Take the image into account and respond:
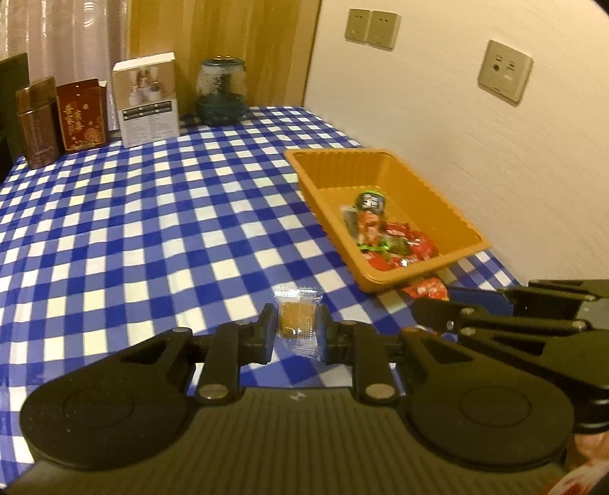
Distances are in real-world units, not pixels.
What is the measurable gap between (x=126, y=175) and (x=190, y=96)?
32.2 cm

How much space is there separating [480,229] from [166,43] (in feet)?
2.57

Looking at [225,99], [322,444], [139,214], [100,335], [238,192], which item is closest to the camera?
[322,444]

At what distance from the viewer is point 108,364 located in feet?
0.20

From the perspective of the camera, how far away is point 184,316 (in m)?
0.27

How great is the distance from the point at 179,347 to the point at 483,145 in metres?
0.50

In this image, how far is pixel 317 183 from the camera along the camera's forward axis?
18.32 inches

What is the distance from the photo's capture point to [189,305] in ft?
0.92

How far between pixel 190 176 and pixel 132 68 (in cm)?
27.2

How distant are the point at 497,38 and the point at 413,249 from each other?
0.38 meters

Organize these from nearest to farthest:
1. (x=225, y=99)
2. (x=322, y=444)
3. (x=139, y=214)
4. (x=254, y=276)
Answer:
1. (x=322, y=444)
2. (x=254, y=276)
3. (x=139, y=214)
4. (x=225, y=99)

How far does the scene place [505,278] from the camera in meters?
0.37

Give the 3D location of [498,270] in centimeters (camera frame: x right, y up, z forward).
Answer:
(33.1, -5.0, 37.9)

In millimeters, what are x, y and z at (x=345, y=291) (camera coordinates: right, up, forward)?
(57, -59, 319)

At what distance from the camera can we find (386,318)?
0.973ft

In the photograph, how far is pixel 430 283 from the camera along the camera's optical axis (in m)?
0.18

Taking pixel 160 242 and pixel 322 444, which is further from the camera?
pixel 160 242

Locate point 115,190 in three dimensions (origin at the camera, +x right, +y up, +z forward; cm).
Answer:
(-30.6, 8.4, 40.6)

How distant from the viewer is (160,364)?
0.218ft

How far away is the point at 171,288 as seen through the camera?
0.957 feet

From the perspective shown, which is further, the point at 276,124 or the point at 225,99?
the point at 276,124

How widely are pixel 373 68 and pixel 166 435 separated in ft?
2.24

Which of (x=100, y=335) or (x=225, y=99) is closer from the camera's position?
(x=100, y=335)
